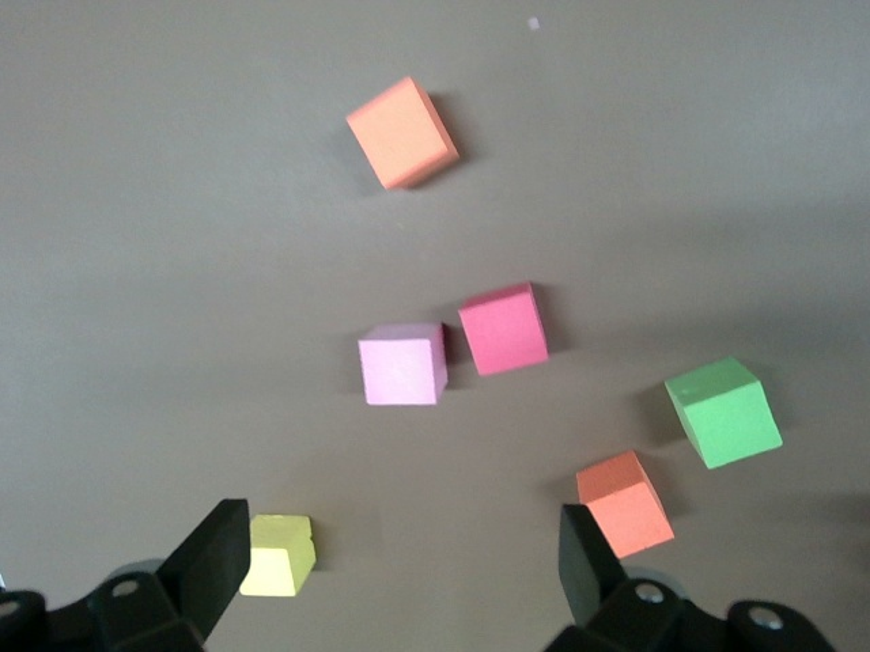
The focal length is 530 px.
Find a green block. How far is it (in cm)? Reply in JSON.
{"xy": [721, 401], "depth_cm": 41.8}
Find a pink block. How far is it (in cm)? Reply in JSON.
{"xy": [403, 360], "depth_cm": 45.5}
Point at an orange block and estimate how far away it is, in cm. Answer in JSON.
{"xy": [615, 488], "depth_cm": 46.2}
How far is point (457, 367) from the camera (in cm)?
51.1
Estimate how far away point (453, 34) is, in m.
0.436
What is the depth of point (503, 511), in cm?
54.3
